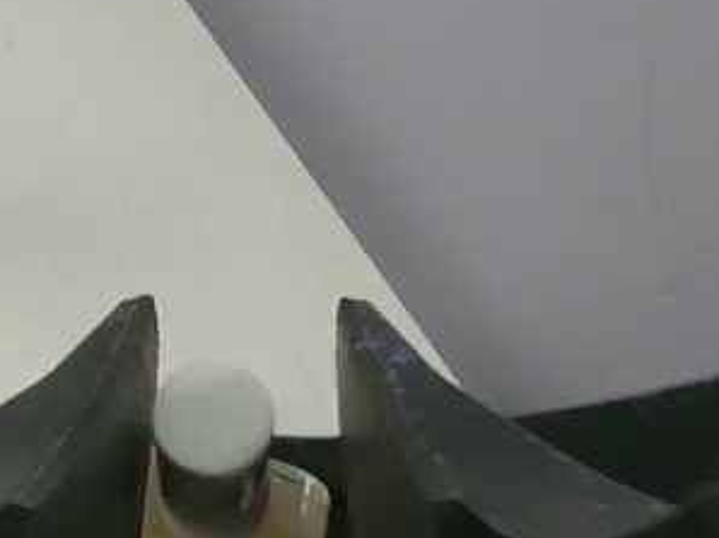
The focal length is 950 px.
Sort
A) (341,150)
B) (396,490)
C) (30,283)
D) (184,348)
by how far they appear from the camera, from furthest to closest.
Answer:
(341,150) > (184,348) > (30,283) > (396,490)

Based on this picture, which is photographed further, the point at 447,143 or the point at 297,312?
the point at 447,143

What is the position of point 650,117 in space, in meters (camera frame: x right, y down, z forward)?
(0.202, -0.108, 0.684)

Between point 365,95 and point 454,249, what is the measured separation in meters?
0.15

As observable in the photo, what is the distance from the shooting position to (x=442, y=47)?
74.2 centimetres

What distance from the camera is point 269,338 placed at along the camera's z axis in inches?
26.28

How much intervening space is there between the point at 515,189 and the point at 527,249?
0.05 metres

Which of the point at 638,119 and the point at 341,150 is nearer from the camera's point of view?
the point at 638,119

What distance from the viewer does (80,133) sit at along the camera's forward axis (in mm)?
643

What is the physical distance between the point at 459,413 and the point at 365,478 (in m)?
0.03

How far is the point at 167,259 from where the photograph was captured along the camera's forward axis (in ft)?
2.10

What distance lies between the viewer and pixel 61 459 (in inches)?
3.32

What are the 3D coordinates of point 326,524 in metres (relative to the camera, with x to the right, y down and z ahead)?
(-0.006, 0.041, 0.157)

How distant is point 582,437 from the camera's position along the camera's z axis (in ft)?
0.50

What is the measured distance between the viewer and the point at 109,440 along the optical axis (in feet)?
0.33

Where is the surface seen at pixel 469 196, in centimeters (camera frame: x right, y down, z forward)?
(8.7, -5.9, 77.7)

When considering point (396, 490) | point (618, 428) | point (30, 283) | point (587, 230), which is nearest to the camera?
point (396, 490)

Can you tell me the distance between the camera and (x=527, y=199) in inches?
29.58

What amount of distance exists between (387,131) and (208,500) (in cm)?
68.7

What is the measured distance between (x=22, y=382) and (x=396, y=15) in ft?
1.35

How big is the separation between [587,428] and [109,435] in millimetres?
82

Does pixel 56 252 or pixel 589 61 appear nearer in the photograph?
pixel 56 252

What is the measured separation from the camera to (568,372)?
0.79 m
